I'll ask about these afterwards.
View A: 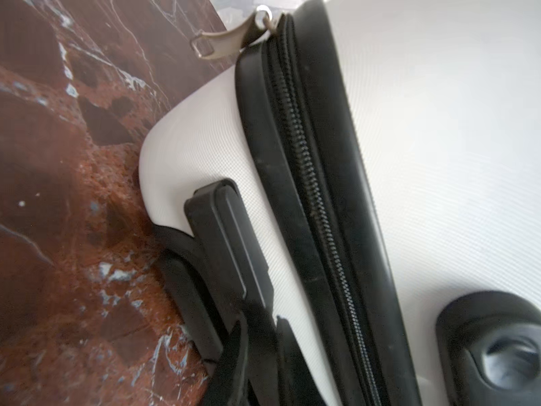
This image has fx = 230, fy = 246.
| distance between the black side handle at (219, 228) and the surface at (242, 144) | 34 millimeters |
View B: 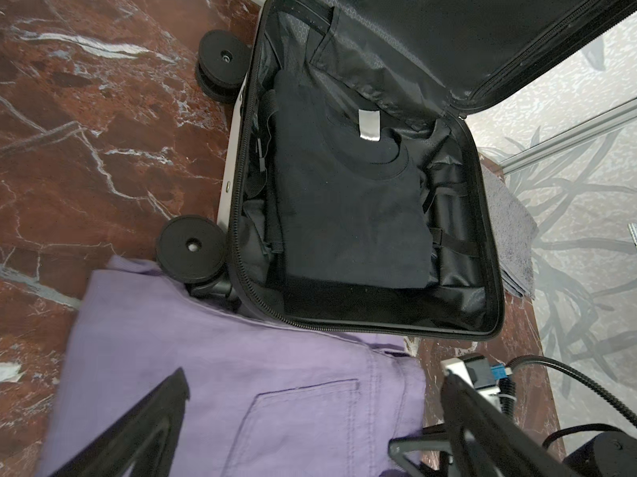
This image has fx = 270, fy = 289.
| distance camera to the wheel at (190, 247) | 227 millimeters |
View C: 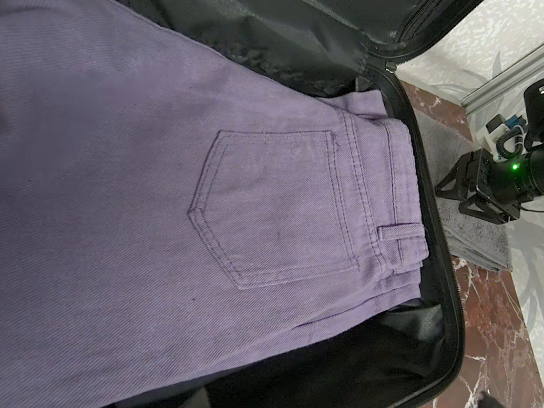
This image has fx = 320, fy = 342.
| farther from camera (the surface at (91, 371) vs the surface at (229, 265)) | The surface at (229, 265) |
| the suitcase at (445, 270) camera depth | 306 millimeters |
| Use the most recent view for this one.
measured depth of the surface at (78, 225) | 212 millimeters |
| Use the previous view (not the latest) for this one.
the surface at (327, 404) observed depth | 272 millimeters |
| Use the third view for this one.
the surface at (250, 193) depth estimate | 272 millimeters |
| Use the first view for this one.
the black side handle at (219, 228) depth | 86 millimeters |
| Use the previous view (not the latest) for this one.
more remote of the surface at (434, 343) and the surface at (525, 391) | The surface at (525, 391) |
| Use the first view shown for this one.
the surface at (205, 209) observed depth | 86 millimeters |
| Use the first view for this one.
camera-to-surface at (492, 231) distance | 74 millimeters |
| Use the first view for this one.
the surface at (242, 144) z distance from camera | 94 millimeters |
